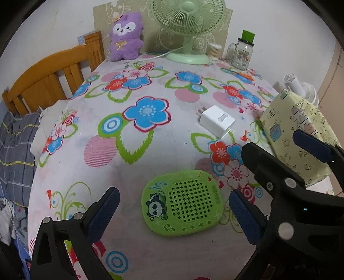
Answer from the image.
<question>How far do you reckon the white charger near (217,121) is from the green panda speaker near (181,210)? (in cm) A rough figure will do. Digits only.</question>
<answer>13</answer>
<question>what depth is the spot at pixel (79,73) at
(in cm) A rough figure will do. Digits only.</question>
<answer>44</answer>
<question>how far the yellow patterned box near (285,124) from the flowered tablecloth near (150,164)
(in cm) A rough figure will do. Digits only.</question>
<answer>23</answer>
